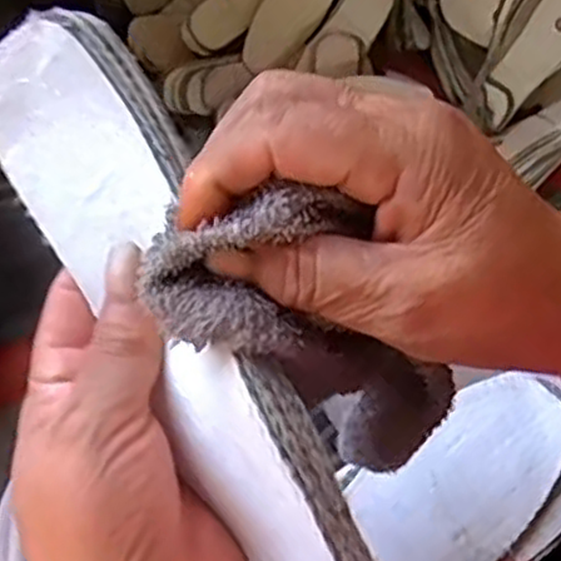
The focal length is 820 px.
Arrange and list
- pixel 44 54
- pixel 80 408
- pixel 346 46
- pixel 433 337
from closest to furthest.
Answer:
pixel 433 337
pixel 80 408
pixel 44 54
pixel 346 46

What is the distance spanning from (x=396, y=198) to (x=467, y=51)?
89.5 centimetres

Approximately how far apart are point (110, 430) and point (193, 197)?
2.82 inches

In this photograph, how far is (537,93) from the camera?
41.59 inches

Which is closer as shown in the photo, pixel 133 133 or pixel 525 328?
pixel 525 328

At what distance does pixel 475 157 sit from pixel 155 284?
90mm

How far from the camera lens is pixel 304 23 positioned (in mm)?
1019

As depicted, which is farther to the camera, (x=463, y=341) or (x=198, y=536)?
(x=198, y=536)

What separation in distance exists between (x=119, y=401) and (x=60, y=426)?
0.018m

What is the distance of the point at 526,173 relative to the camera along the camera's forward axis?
3.213 feet

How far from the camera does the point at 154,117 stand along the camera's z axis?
0.258 metres

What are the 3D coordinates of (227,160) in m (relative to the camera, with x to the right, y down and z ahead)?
(-0.014, -0.031, 0.212)

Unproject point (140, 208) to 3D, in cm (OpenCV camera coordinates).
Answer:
(-4.3, -2.2, 25.7)

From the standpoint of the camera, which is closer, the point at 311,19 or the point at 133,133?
the point at 133,133

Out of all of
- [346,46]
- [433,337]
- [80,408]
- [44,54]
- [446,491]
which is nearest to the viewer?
[433,337]

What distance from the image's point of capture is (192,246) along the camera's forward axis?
21.6cm

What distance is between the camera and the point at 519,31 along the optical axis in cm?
98.5

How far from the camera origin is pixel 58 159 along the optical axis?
0.897 feet

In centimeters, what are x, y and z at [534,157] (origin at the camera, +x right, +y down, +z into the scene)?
(30.4, -14.8, 97.4)

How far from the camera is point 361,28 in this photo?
100.1cm

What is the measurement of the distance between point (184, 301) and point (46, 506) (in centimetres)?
7.1

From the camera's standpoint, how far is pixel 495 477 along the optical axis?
0.379m
